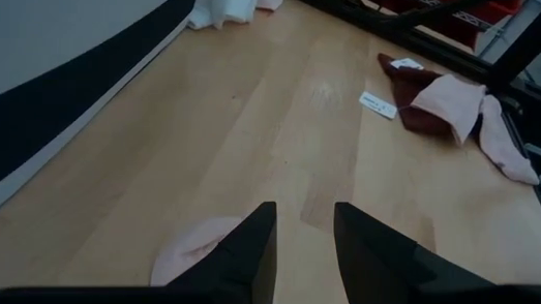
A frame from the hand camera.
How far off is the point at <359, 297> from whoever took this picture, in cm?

8.2cm

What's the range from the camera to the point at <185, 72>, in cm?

35.8cm

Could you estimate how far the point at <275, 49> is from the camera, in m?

0.457m

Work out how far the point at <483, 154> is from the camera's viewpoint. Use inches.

17.1in

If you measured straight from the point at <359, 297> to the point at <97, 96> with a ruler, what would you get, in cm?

24.5cm

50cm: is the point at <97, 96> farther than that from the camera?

No

